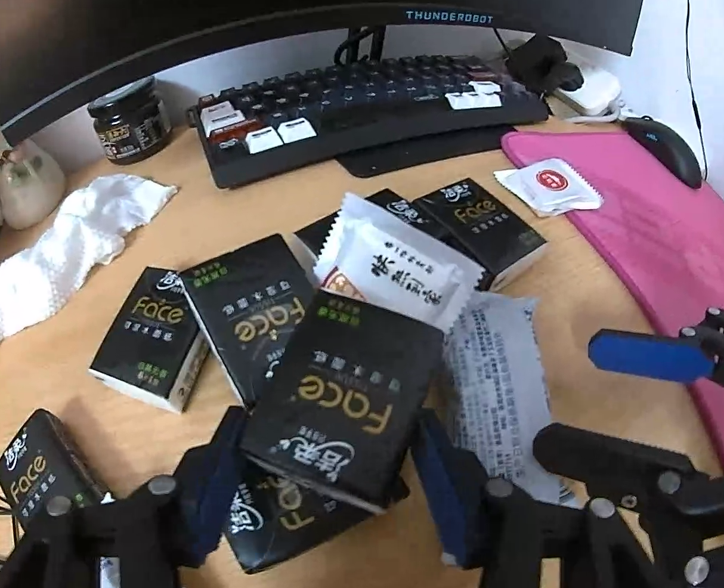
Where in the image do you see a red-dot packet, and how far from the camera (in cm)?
(550, 188), 21.3 cm

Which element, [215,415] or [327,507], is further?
[215,415]

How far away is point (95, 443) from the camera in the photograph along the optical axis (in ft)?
0.411

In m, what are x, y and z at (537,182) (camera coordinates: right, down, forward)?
(0.118, -0.075, 0.218)

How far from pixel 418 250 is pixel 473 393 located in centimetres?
5.5

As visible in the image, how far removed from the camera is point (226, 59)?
0.275 meters

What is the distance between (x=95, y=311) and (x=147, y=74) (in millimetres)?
135

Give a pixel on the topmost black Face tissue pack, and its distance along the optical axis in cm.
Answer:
[350,409], 10.3 cm

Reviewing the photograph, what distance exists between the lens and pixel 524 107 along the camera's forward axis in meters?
0.285

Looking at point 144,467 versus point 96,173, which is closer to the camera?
point 144,467

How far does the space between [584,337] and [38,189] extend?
1.325ft

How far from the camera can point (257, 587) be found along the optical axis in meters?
0.099

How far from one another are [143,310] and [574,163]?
325 millimetres

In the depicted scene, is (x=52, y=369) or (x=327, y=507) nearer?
(x=327, y=507)

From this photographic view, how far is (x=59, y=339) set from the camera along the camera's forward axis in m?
0.157

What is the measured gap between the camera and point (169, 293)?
151 mm

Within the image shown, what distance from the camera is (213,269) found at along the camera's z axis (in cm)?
13.7

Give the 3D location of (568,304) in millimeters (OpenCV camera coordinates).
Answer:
(115, 4, 179)

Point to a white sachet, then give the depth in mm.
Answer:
(398,272), 136 mm

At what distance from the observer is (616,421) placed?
0.459 ft
